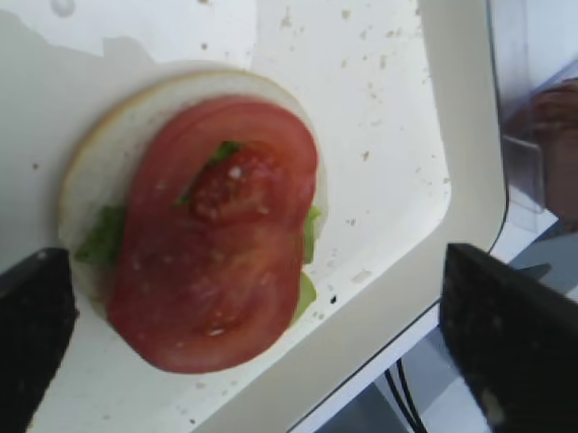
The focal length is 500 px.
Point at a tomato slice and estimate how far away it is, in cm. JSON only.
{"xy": [205, 295], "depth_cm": 15.0}
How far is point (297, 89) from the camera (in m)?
0.179
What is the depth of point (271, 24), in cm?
16.4
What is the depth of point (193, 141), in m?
0.137
